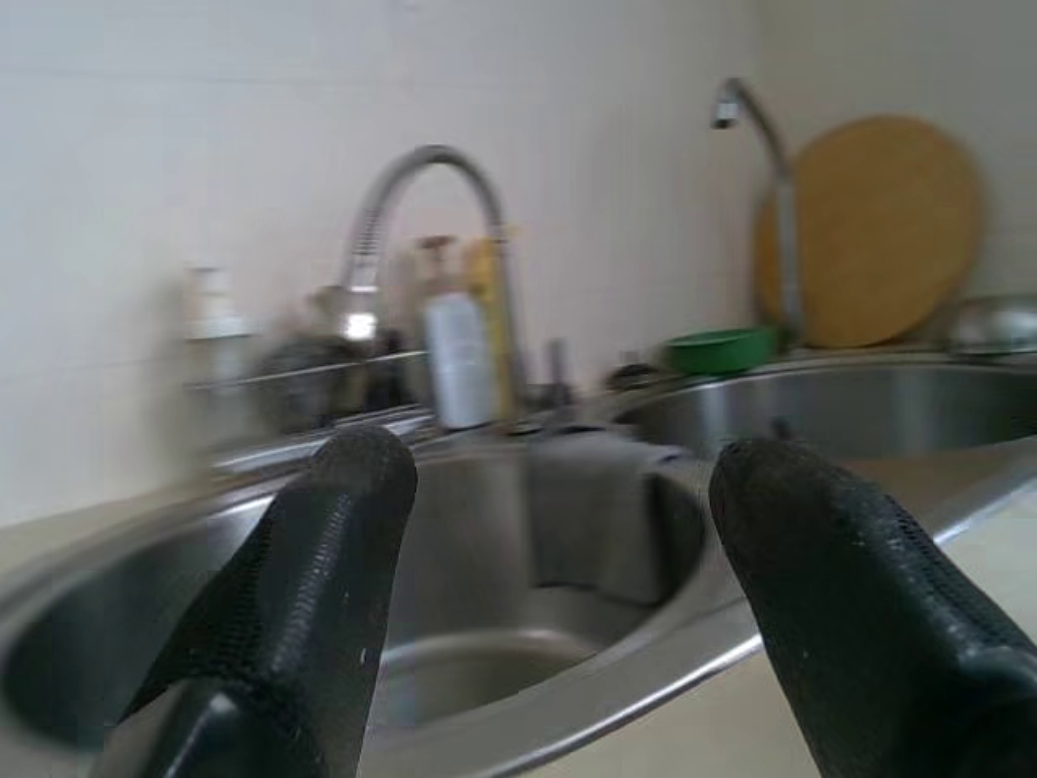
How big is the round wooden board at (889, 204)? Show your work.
Physical size ≈ 29.3 cm
Edge pixels: (885, 115), (895, 338)
Size in pixels = √((895 − 885)² + (338 − 115)²) = 223 px
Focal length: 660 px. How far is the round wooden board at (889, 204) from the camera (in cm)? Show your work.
Depth = focal length × physical size ÷ size in pixels = 660 × 29.3 ÷ 223 = 86.7 cm
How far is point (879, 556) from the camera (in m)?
0.066
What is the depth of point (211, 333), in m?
0.540
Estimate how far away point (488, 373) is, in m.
0.659
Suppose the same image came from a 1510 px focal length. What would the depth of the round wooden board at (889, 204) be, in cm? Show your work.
Depth = focal length × physical size ÷ size in pixels = 1510 × 29.3 ÷ 223 = 198.4 cm
